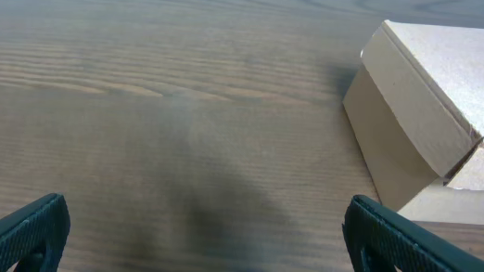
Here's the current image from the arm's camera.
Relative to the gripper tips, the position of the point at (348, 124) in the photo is higher.
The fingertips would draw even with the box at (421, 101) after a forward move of 11cm.
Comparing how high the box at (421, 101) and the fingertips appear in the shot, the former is higher.
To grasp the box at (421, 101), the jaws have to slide right.
